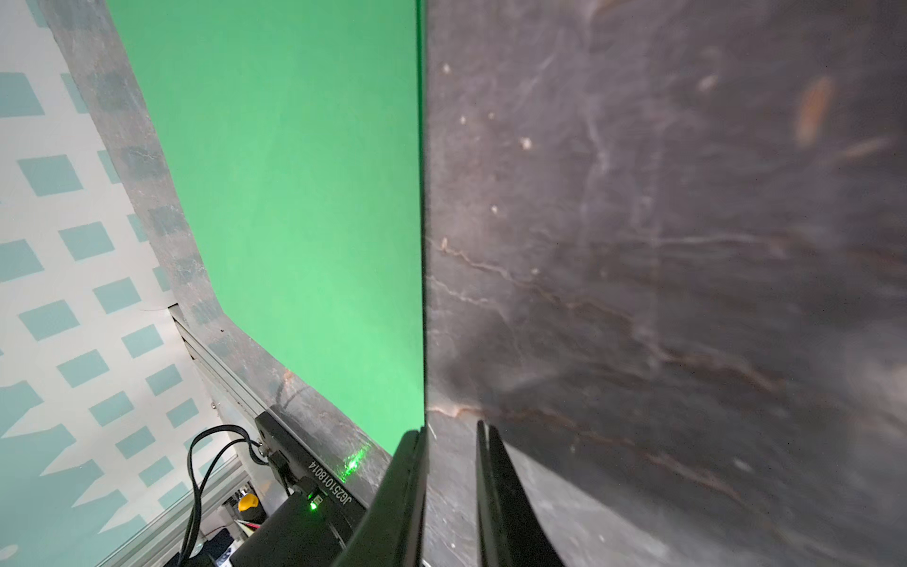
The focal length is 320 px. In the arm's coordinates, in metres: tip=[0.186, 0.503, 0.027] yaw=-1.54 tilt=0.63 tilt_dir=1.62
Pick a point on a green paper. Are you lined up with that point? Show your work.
Green paper: at (281, 85)
Spot straight below the gripper: (475, 419)
Offset right in the image ≈ -0.071 m
Offset up in the image ≈ 0.092 m
Image right, in the arm's axes = (cos(yaw), sin(yaw)) = (cos(-1.54), sin(-1.54)) = (0.031, -1.000)
Image up, in the arm's axes = (-sin(yaw), cos(yaw)) = (1.000, 0.031)
Move = offset right · image right + offset up · image up = -0.071 · (0.031, -1.000) + 0.092 · (1.000, 0.031) = (0.090, 0.074) m
Goal = tip + move = (0.186, 0.503) + (0.090, 0.074) = (0.276, 0.577) m
Distance to move = √(0.090² + 0.074²) = 0.117 m
Lined up (within 0.02 m)? 0.117 ≥ 0.02, so no
